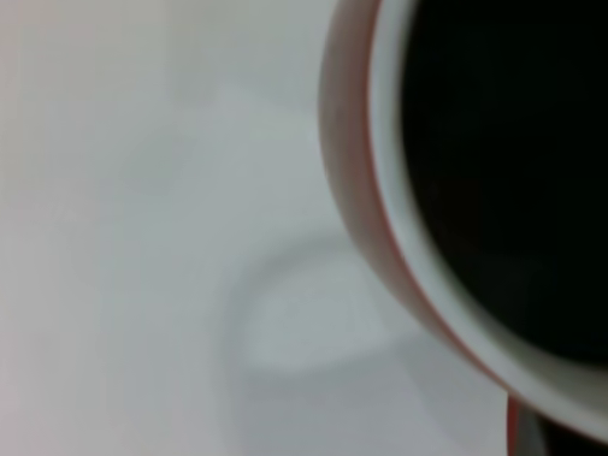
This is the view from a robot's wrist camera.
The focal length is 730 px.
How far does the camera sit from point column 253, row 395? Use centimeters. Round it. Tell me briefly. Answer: Point column 253, row 395 appears at a camera distance of 18 centimeters.
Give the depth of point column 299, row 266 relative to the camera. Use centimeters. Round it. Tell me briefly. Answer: In camera coordinates, point column 299, row 266 has a depth of 18 centimeters.
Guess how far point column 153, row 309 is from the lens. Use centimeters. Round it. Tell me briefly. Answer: The distance from the camera to point column 153, row 309 is 18 centimeters.
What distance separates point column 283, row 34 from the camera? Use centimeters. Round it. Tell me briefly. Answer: Measured from the camera, point column 283, row 34 is 17 centimeters away.
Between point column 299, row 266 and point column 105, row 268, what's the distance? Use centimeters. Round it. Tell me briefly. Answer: Point column 105, row 268 lies at a distance from point column 299, row 266 of about 5 centimeters.
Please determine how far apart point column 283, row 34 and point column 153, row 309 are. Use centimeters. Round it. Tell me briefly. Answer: The straight-line distance between point column 283, row 34 and point column 153, row 309 is 7 centimeters.
